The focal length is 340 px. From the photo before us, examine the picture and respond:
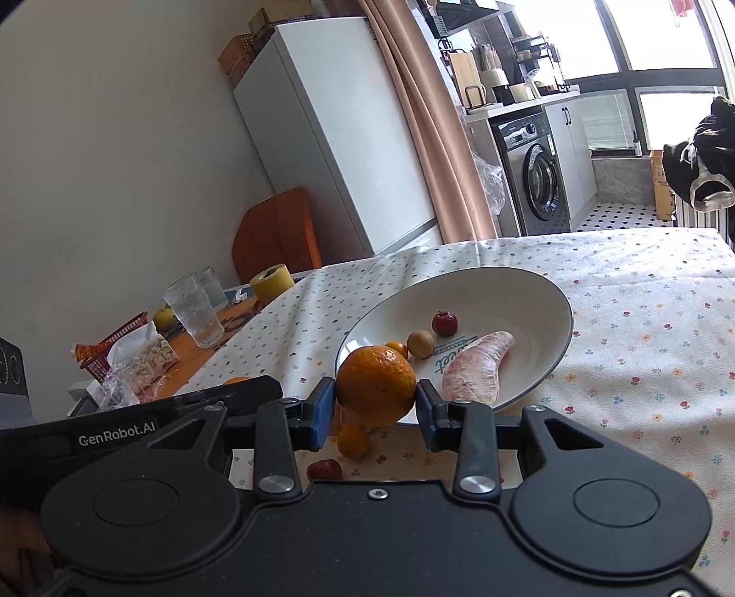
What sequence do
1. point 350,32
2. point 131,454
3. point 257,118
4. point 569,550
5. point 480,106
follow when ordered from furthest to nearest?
point 480,106, point 257,118, point 350,32, point 131,454, point 569,550

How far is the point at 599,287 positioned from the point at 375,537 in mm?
343

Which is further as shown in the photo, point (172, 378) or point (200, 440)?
point (172, 378)

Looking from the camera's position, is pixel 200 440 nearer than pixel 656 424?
Yes

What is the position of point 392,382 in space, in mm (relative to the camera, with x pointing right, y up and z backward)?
(6, -30, -127)

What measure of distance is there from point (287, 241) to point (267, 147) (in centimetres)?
42.1

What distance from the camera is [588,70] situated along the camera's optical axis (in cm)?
173.0

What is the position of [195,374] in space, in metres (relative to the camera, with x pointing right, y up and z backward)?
(-0.267, -0.105, -0.447)

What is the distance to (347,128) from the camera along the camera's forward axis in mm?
977

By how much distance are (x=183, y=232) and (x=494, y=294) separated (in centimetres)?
126.6

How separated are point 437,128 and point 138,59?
1.30 meters

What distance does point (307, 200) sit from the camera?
115.8 cm

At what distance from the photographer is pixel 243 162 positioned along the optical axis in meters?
1.28

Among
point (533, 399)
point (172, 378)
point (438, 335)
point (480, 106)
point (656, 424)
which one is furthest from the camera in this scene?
point (480, 106)

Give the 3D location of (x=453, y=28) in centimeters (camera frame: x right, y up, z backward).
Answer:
(52.0, 187.9, -174.2)

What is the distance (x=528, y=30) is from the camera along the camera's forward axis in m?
1.83

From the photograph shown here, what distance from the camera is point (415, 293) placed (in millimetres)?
361

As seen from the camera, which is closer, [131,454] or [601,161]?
[131,454]

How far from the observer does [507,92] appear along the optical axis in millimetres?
1541

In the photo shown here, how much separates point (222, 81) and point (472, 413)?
1.60 metres

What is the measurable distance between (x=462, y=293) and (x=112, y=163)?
53.87 inches

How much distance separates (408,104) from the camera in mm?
1066

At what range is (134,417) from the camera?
0.328ft
